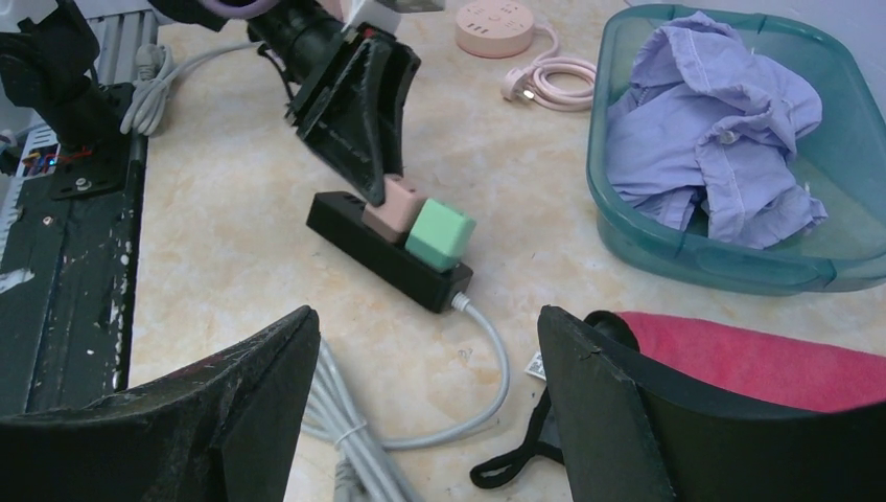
Compared with the fingertips, the red towel seen at (816, 377) sits off to the side by 284 millimeters to the right.
The remaining forward travel before the fingers are even with the red towel seen at (816, 377) is 64 millimeters.
